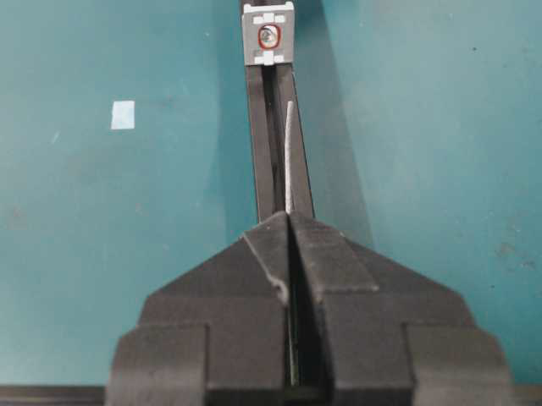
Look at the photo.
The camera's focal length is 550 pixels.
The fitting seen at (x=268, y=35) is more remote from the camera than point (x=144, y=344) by 14.4 centimetres.
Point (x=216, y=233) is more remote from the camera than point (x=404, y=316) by 14.9 centimetres.
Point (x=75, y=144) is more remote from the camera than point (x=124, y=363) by 18.2 centimetres.
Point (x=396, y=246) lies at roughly 22.5 centimetres from the camera.
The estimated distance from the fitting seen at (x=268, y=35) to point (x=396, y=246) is 9.9 centimetres.
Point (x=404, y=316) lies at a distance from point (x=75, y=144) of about 20.9 centimetres.
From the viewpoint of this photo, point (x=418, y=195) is 23.8 centimetres away.
